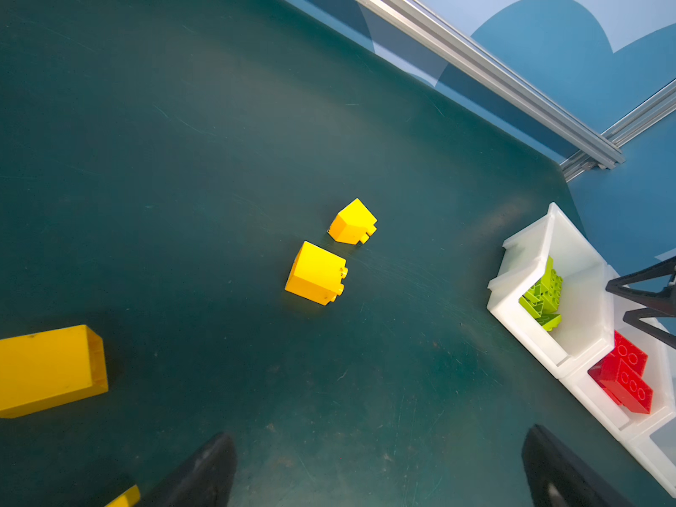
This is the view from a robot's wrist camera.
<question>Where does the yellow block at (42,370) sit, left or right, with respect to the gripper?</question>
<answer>left</answer>
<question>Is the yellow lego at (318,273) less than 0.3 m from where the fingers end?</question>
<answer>Yes</answer>
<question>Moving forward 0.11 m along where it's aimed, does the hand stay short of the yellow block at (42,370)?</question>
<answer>No</answer>
